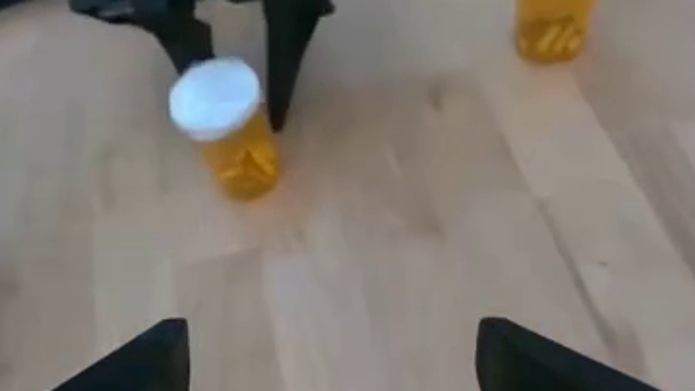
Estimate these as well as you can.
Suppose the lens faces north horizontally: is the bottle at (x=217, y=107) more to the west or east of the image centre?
West.
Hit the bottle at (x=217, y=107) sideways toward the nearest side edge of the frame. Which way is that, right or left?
Left.
